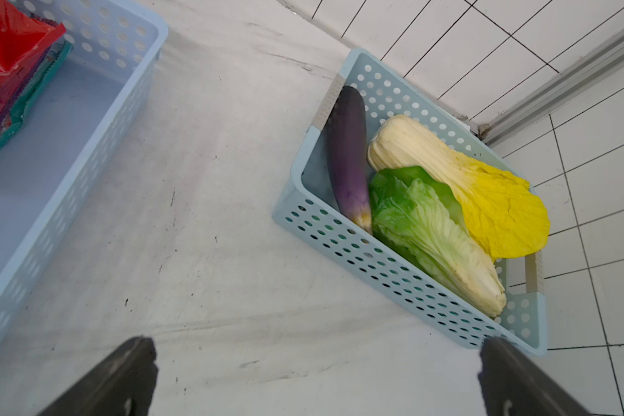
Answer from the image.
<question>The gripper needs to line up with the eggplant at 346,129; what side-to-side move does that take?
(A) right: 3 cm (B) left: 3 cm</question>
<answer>(A) right: 3 cm</answer>
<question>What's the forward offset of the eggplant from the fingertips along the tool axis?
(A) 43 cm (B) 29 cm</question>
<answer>(B) 29 cm</answer>
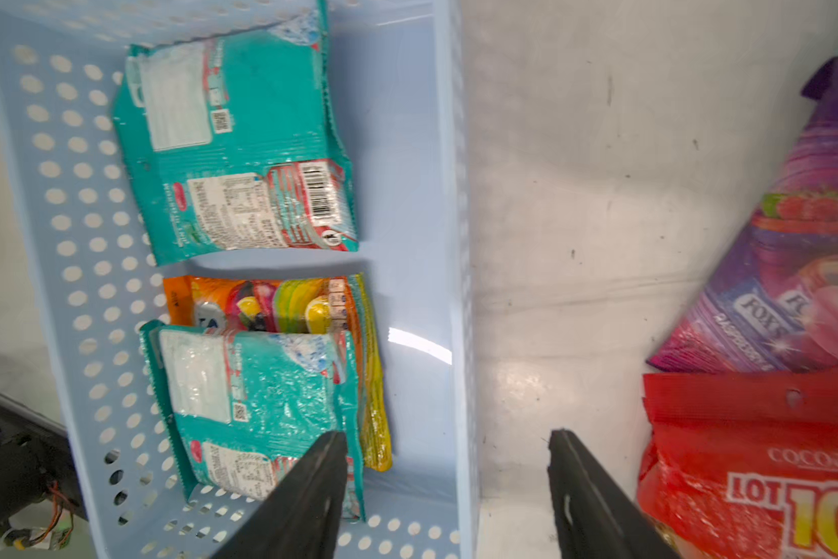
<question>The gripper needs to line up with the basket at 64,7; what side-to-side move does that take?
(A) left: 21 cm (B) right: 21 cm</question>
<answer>(A) left: 21 cm</answer>
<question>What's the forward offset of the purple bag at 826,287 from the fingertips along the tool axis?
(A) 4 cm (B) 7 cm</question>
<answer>(B) 7 cm</answer>
